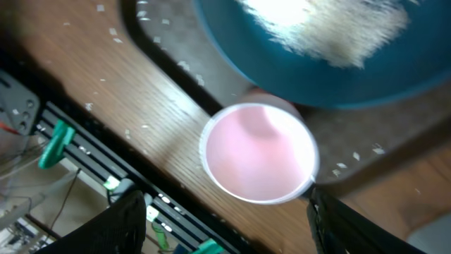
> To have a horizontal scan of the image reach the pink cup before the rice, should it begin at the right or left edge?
left
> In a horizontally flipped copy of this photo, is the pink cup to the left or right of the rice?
right
